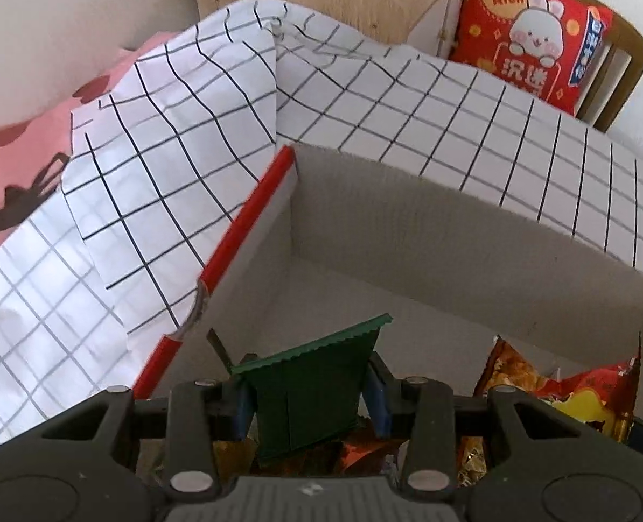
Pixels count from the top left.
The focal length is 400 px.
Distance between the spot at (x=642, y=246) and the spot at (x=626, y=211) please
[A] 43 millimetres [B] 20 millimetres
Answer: [A]
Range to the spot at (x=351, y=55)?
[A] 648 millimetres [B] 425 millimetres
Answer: [B]
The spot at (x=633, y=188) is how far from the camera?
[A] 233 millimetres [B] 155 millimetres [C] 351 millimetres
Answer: [C]
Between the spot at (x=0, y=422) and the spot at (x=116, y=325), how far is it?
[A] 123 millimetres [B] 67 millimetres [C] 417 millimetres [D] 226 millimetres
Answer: [A]
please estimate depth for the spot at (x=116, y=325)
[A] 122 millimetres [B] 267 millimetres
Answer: [B]
